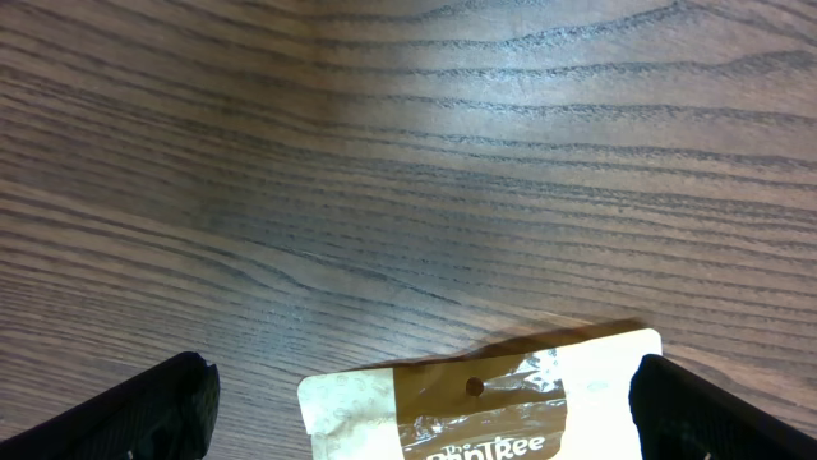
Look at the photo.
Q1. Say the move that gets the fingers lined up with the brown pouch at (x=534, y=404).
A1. right: 5.2 cm, down: 6.7 cm

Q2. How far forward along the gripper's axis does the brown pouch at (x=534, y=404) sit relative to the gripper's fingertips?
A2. about 5.1 cm

